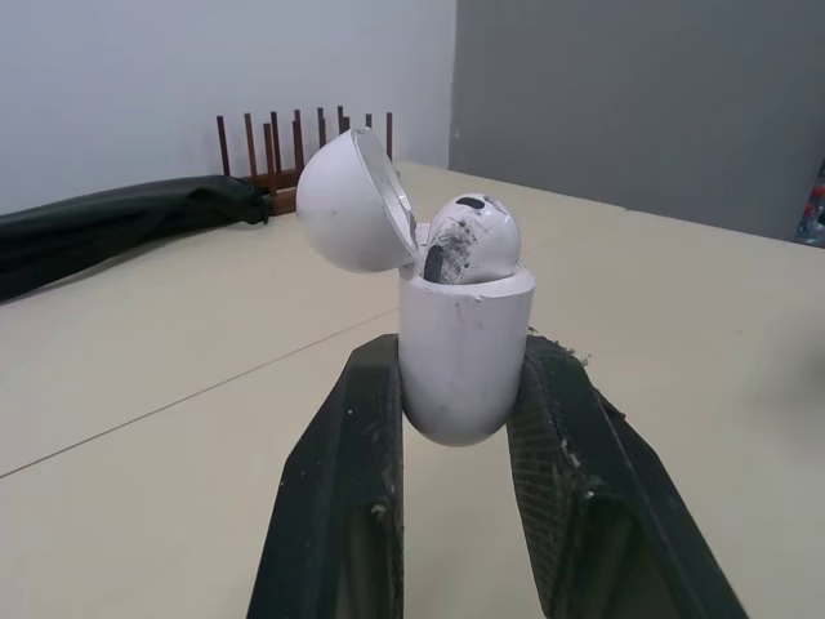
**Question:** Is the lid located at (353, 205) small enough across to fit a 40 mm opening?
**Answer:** yes

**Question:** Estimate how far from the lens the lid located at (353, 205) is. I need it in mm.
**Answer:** 70 mm

